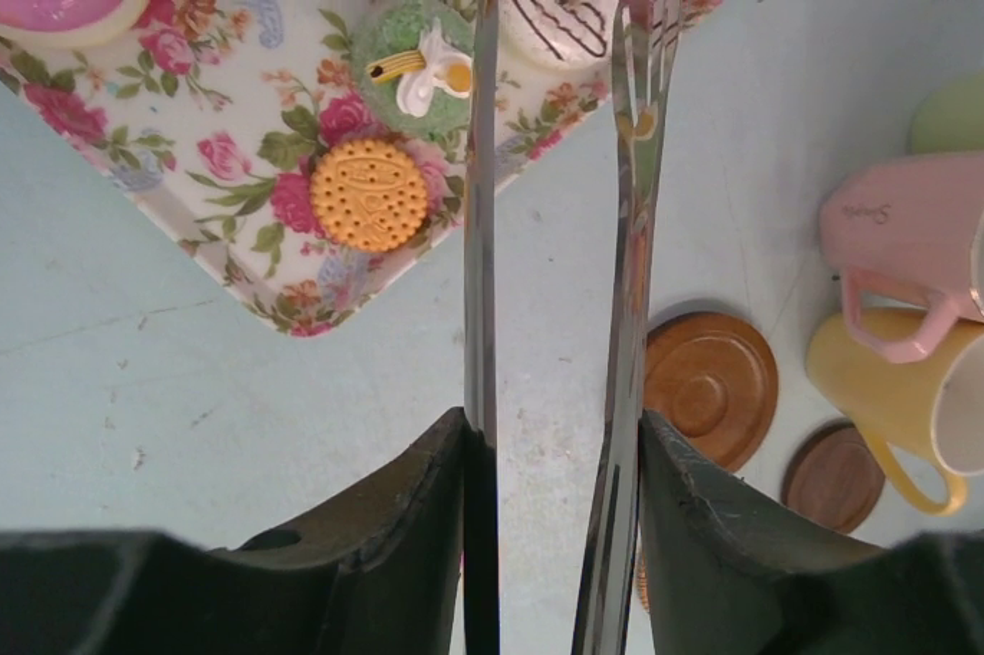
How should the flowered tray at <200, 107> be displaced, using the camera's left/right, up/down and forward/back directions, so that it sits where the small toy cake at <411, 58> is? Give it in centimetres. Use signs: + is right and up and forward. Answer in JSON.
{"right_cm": 8.6, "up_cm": 1.6, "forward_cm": -0.7}
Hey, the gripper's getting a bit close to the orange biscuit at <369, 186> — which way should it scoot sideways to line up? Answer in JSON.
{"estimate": "left"}
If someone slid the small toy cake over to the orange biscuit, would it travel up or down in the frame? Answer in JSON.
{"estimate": "down"}
